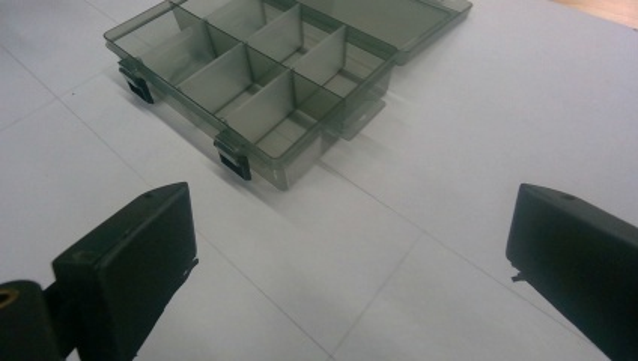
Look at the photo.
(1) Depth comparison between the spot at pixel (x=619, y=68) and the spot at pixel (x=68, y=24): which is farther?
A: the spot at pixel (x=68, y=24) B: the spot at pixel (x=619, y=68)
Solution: A
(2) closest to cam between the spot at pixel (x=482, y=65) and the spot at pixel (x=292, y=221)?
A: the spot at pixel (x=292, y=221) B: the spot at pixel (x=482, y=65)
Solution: A
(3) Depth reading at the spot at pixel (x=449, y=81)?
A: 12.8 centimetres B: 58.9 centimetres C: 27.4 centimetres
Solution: C
